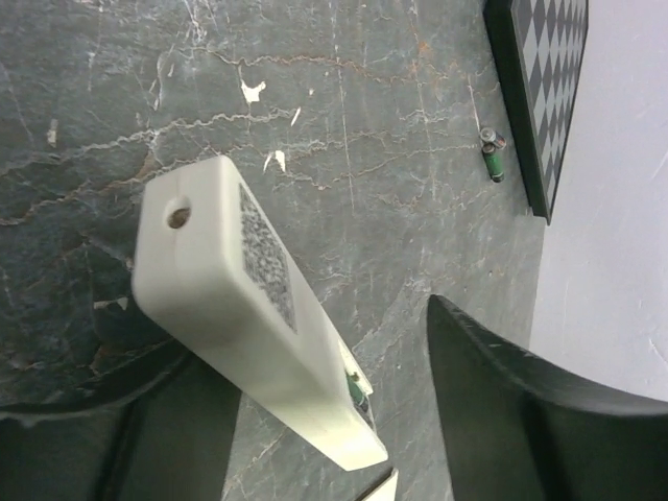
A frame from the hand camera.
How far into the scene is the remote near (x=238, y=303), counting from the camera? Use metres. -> Approximately 0.081 m
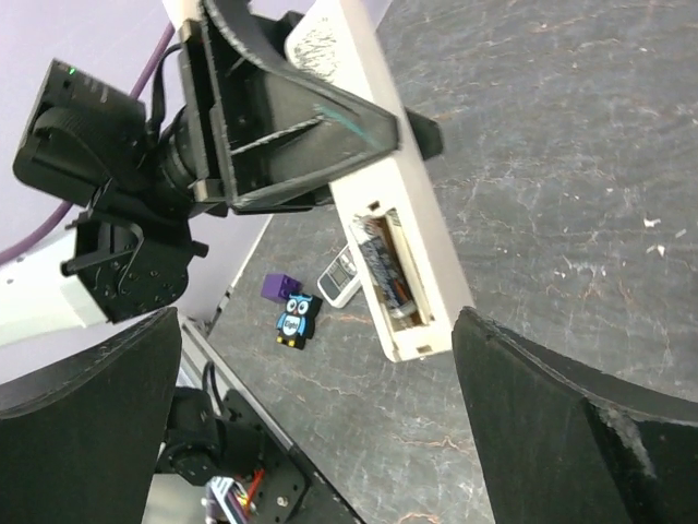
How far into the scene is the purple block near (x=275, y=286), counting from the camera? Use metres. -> Approximately 0.624 m
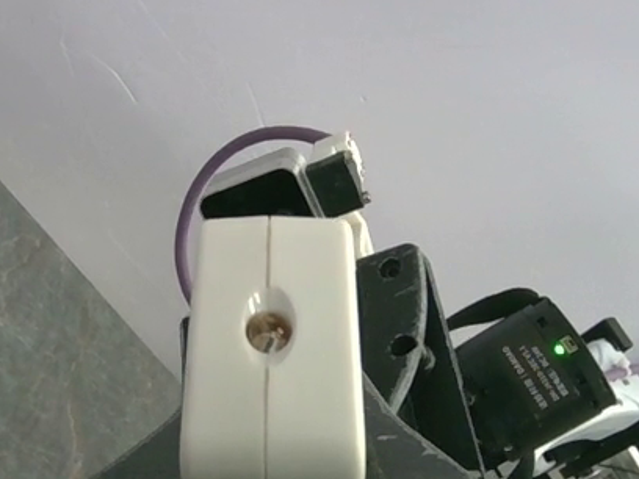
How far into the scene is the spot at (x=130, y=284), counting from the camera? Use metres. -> Approximately 0.795 m
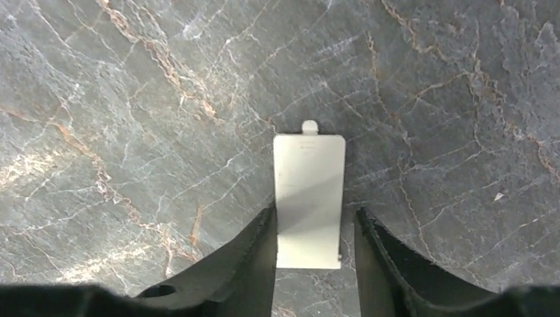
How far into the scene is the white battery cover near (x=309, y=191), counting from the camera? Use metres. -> Approximately 0.142 m
